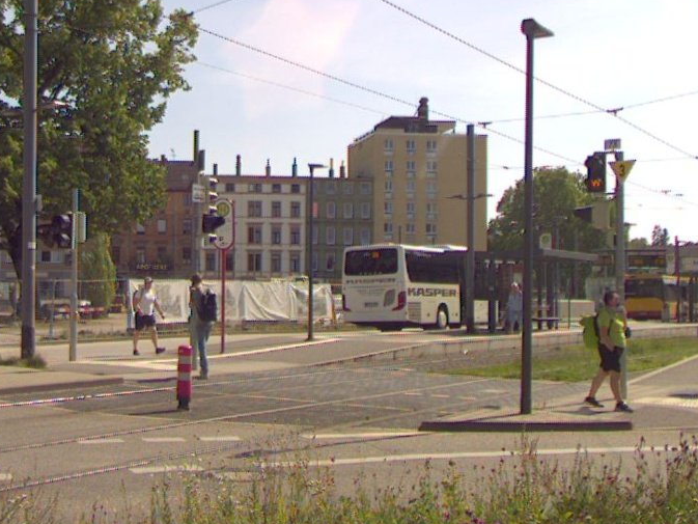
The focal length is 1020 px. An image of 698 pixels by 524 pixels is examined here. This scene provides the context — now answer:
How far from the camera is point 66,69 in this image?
53694 millimetres

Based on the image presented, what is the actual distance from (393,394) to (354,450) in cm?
529

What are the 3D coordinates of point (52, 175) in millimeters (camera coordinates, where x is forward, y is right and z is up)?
(47164, -14102, 4006)

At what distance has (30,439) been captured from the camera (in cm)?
954

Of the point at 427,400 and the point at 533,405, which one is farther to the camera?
the point at 427,400

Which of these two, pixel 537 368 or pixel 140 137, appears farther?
pixel 140 137

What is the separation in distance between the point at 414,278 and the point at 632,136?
23045 millimetres

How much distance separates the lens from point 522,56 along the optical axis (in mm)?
13262

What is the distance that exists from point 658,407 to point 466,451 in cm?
541

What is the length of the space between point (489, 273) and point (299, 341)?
1421 centimetres

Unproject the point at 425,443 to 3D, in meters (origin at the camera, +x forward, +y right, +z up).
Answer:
(9.87, 0.68, -1.63)

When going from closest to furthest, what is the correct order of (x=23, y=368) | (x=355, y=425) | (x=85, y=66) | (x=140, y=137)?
(x=355, y=425) < (x=23, y=368) < (x=85, y=66) < (x=140, y=137)

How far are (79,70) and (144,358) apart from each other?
37.4 metres

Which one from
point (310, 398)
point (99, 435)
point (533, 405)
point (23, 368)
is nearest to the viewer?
point (99, 435)

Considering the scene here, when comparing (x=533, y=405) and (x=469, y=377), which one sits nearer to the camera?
(x=533, y=405)

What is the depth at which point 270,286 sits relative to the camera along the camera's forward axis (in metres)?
43.2

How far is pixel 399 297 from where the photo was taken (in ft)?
124

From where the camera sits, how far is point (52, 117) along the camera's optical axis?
52447mm

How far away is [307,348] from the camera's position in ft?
77.3

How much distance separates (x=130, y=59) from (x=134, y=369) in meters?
38.7

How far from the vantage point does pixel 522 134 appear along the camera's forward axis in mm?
13073

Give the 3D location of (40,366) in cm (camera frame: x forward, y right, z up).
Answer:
(1655, -514, -169)

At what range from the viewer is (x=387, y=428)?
11337 mm
